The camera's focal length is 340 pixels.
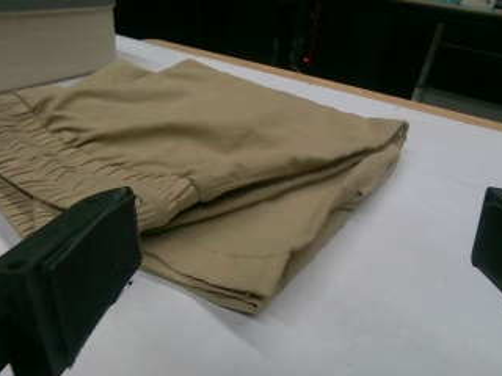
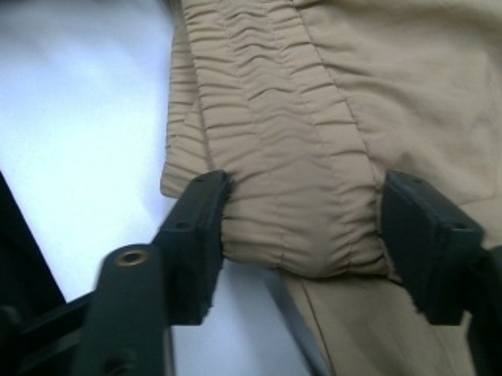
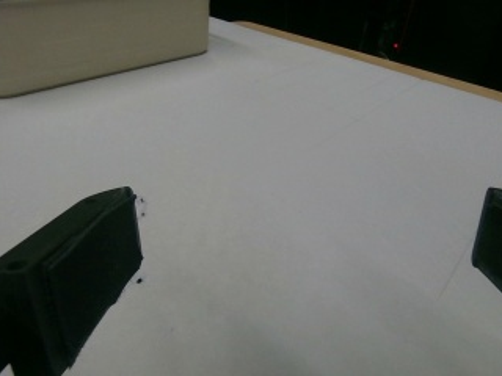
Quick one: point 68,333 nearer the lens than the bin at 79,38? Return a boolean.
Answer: True
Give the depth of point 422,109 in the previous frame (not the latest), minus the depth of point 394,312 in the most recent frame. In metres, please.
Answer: -0.027
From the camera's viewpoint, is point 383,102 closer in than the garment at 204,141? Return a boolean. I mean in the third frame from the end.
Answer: False
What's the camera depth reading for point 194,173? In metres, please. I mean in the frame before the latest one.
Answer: 0.107
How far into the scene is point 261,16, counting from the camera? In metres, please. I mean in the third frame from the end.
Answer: 1.441
